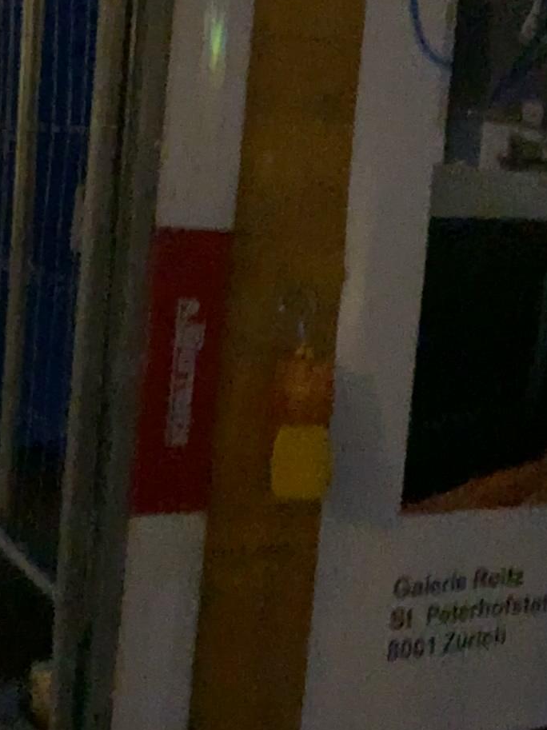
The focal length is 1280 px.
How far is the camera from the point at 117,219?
6.98 ft

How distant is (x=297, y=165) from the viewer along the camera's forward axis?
88.5 inches

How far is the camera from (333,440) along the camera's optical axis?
2385 millimetres

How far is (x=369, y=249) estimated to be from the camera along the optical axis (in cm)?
232

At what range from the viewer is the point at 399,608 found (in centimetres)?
253

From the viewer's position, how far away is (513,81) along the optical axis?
2.45 m

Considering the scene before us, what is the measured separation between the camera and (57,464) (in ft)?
8.68

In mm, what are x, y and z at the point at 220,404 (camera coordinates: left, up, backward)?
(94, -69, -2259)

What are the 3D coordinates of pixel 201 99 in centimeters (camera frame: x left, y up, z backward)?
(12, 45, -212)

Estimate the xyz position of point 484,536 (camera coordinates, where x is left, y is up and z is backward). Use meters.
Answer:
(-0.42, -0.34, -2.60)

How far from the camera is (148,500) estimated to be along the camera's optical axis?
2231mm

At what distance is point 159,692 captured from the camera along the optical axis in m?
2.31
